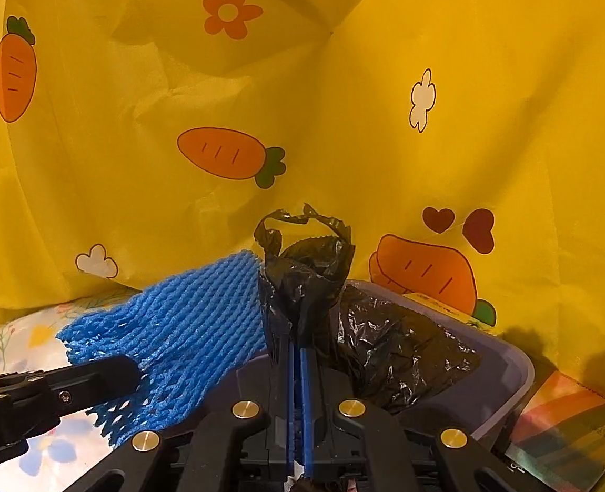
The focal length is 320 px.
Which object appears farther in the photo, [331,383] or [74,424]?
[74,424]

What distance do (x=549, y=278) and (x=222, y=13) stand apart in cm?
51.9

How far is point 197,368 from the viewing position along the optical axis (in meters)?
0.147

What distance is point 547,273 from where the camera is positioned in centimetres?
25.0

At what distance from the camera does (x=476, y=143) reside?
27.3 centimetres

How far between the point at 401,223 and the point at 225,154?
0.911 ft

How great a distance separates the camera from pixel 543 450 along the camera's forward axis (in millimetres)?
182

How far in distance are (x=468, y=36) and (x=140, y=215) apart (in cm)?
48.2

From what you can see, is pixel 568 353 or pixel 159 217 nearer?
pixel 568 353

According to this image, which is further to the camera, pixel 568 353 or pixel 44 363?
pixel 44 363

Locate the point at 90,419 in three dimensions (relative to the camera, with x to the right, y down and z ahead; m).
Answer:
(-0.210, 0.168, 0.235)

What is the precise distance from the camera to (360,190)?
46.0 cm

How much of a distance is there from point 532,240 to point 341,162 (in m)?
0.298

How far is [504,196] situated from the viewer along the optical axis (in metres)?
0.277

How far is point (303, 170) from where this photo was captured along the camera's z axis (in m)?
0.508

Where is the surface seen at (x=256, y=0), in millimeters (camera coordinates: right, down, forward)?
(-61, -350, 361)

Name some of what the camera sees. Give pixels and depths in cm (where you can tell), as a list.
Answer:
- blue net (182, 328)
- crumpled black plastic bag (304, 268)
- bin (511, 352): 19.0 cm
- colourful packet (566, 433)

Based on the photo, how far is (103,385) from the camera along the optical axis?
106 millimetres
